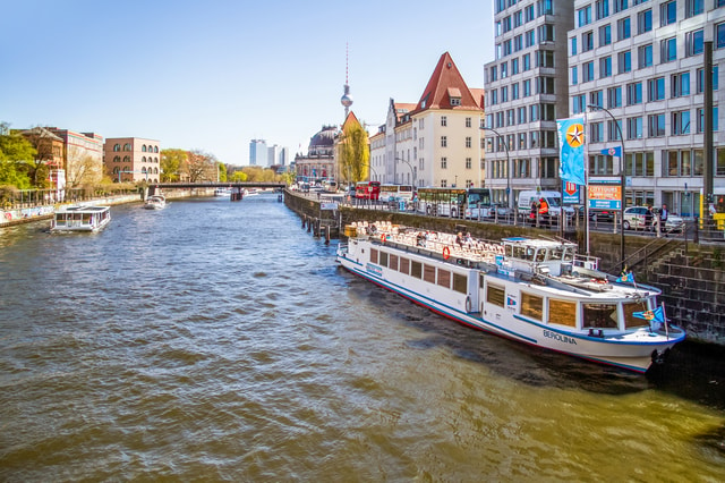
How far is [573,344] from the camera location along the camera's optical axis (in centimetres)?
2005

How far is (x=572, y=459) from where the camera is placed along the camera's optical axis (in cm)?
1401

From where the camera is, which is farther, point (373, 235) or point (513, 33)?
point (513, 33)

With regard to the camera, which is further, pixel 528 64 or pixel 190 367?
pixel 528 64

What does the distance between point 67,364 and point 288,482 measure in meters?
11.3

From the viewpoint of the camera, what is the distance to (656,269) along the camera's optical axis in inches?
923

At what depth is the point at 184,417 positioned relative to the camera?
1630 centimetres

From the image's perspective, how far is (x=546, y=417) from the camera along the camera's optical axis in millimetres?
16203

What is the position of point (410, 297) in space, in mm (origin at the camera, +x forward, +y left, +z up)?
(30234, -2499, -2911)

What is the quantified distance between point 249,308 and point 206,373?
9.03m

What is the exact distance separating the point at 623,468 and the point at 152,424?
39.6 feet

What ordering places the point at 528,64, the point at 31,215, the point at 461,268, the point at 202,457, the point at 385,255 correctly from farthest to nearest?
the point at 31,215 > the point at 528,64 > the point at 385,255 > the point at 461,268 > the point at 202,457

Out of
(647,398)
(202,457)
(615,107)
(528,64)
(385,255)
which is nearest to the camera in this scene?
(202,457)

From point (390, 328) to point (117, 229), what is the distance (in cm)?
5480

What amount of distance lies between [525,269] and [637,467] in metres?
10.4

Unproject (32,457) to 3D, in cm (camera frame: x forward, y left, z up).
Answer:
(1423, 807, -527)

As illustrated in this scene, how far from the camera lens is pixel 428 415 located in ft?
54.0

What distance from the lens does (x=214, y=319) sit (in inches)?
1046

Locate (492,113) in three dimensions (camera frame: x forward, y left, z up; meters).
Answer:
(68.69, -15.30, 15.03)

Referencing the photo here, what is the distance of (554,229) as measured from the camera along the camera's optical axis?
31547 millimetres

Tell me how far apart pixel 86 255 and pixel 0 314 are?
830 inches

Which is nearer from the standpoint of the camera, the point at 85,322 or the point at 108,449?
the point at 108,449

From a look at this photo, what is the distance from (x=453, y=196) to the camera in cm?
5203
